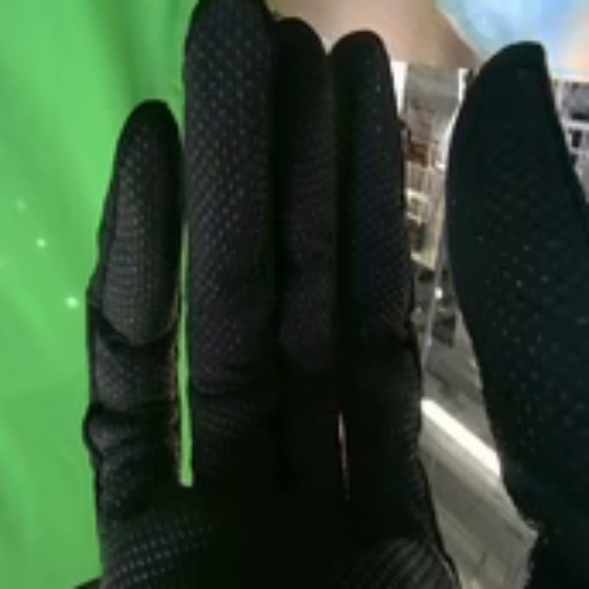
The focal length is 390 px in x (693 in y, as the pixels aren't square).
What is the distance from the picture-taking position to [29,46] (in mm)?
824

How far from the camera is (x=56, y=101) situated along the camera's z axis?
0.87 m

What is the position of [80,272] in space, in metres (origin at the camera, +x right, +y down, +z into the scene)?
(-0.554, -0.033, 0.963)

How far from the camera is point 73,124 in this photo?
0.90 metres

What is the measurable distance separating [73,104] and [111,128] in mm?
94

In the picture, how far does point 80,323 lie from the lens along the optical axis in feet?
3.20

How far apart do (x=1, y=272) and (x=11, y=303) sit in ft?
0.15

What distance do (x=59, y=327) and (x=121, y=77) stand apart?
39.2 centimetres

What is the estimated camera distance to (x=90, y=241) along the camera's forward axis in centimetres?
97.0

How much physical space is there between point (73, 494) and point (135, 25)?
2.382 feet

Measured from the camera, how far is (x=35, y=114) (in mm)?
852

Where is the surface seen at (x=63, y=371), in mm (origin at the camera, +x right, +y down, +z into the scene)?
(-599, 112, 962)

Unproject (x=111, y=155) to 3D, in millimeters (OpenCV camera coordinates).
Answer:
(-479, -204, 976)

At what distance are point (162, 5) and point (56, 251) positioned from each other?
17.80 inches

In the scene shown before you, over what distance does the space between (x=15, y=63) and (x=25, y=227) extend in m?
0.21

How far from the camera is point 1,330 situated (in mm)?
864

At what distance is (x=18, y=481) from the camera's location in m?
0.92

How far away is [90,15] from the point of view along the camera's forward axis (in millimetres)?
894
